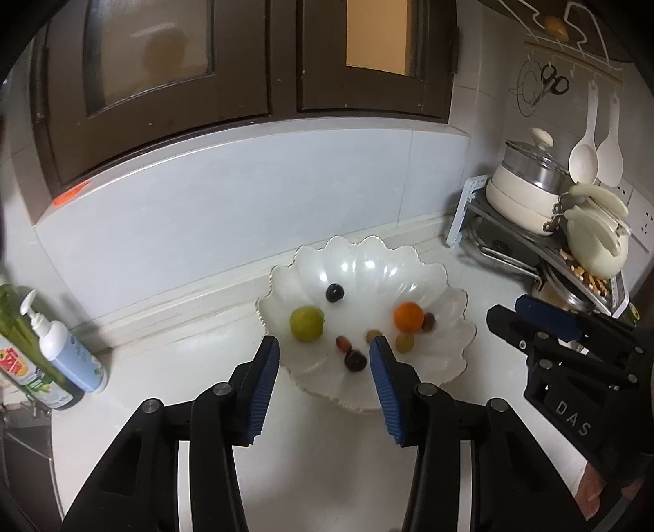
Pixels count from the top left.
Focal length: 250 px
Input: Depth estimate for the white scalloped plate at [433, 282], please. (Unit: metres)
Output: 0.365 m
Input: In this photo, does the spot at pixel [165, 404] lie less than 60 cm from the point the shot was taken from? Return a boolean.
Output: true
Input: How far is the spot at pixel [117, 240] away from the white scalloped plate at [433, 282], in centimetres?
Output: 45.6 cm
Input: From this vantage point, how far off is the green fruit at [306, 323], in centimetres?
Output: 31.4 cm
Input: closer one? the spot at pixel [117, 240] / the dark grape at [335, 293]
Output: the spot at pixel [117, 240]
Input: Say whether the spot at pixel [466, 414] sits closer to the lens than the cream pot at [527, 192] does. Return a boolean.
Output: true
